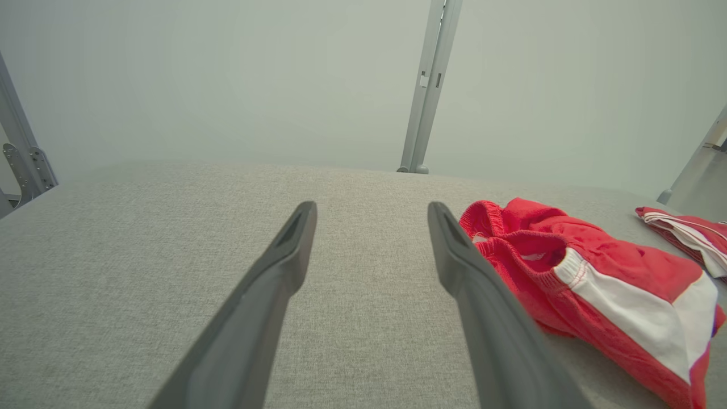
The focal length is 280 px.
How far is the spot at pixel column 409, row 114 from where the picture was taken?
0.749 metres
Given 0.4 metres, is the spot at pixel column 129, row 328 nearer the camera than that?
yes
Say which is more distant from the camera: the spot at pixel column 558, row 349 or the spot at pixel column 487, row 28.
the spot at pixel column 487, row 28
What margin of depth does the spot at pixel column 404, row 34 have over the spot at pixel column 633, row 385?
0.455 metres
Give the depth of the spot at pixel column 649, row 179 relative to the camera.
0.947 metres
